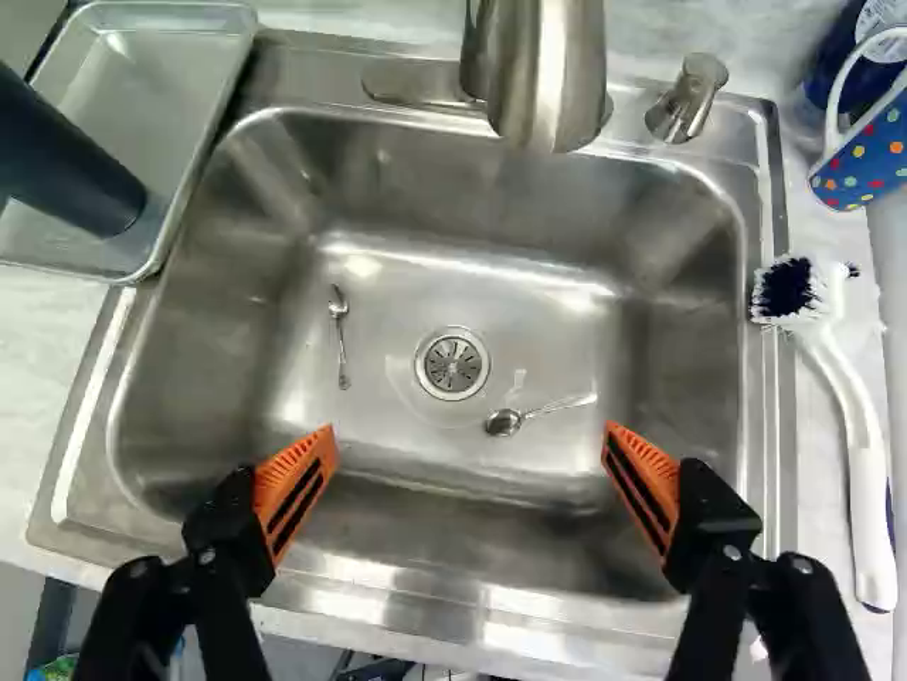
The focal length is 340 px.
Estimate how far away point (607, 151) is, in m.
0.35
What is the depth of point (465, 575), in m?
0.27
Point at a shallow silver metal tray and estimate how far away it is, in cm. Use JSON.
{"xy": [206, 142], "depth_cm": 31.9}
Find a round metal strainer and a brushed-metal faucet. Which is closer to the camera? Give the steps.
Round metal strainer: at (454, 363), depth ≈ 51.5 cm
Brushed-metal faucet: at (546, 71), depth ≈ 13.2 cm
Comparison: 13.2 < 51.5
Closer to the camera: brushed-metal faucet
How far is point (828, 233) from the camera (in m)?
0.33
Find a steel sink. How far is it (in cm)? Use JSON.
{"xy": [567, 334], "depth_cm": 51.8}
